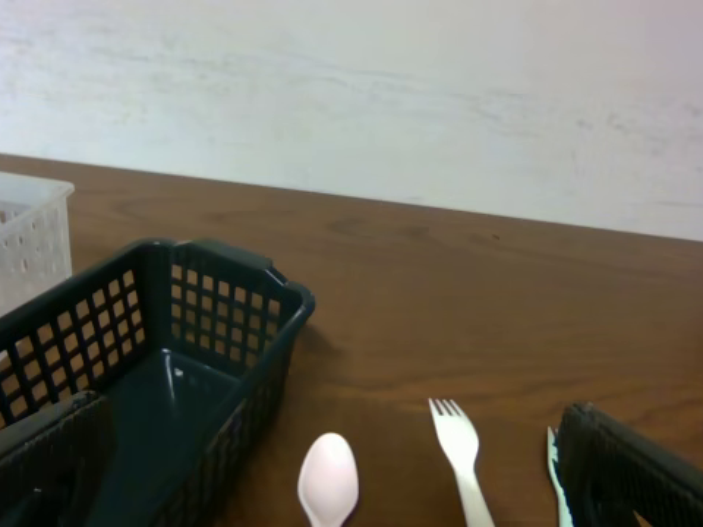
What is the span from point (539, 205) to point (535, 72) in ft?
0.536

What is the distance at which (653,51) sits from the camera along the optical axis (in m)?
0.510

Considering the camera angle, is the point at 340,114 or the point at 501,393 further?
the point at 340,114

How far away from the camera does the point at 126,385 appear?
0.302 m

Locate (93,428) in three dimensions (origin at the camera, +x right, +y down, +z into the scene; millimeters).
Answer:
(-50, 32, 90)

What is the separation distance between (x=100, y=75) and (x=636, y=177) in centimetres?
64.6

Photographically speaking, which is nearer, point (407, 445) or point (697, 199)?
point (407, 445)

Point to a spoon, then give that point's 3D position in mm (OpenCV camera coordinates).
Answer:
[328,479], at (-13, 120, 263)

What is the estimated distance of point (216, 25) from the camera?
1.651 feet

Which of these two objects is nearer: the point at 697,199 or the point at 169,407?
the point at 169,407

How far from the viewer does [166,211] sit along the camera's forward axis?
51.6 centimetres

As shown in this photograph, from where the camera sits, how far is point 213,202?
54.9cm

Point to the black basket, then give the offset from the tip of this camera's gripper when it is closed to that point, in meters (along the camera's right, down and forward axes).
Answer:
(233,299), offset (-0.071, -0.012, 0.205)

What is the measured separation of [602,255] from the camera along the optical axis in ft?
1.846

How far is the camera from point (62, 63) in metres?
0.528

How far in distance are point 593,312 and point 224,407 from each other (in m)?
0.377

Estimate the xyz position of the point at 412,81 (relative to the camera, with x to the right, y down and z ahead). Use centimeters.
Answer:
(6.7, -20.3, 53.0)

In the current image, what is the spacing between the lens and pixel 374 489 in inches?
10.59

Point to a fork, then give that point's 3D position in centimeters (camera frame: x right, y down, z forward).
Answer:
(459, 438), at (6.8, 11.1, 30.4)

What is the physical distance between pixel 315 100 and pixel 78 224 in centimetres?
28.8
